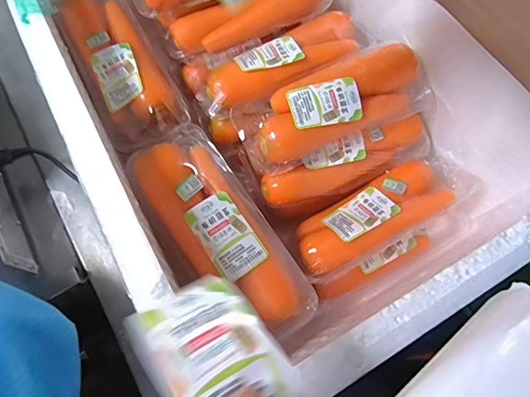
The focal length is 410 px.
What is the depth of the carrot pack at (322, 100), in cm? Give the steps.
Opposite edges: (243, 148), (421, 66)
Real span ≈ 22.7 cm
Span in the image = √((421 − 243)² + (148 − 66)²) = 196 px
Distance = focal length × real span ÷ span in the image = 410 × 22.7 ÷ 196 = 47.5 cm
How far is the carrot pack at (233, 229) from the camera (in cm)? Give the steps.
Opposite edges: (153, 144), (288, 332)
Real span ≈ 23.4 cm
Span in the image = √((288 − 153)² + (332 − 144)²) = 231 px
Distance = focal length × real span ÷ span in the image = 410 × 23.4 ÷ 231 = 41.5 cm
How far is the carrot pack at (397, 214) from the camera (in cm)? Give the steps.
Opposite edges: (304, 265), (471, 174)
Real span ≈ 22.3 cm
Span in the image = √((471 − 304)² + (265 − 174)²) = 190 px
Distance = focal length × real span ÷ span in the image = 410 × 22.3 ÷ 190 = 48.1 cm
